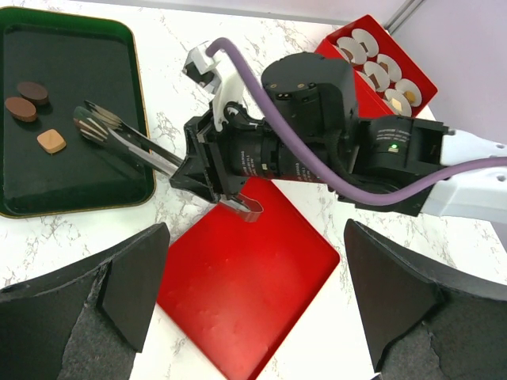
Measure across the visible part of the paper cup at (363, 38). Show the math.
True size ≈ 7.7 cm
Opposite edges: (356, 28), (376, 54)
Size in pixels = √((376 − 356)² + (54 − 28)²) = 33 px
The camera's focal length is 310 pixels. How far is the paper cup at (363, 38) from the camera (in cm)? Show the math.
Distance from the camera = focal length × true size / size in pixels = 310 × 7.7 / 33 = 72.3 cm
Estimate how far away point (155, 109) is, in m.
0.485
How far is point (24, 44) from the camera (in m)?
0.442
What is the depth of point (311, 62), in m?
0.238
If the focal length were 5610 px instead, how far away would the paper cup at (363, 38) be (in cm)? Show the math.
Distance from the camera = focal length × true size / size in pixels = 5610 × 7.7 / 33 = 1309.0 cm
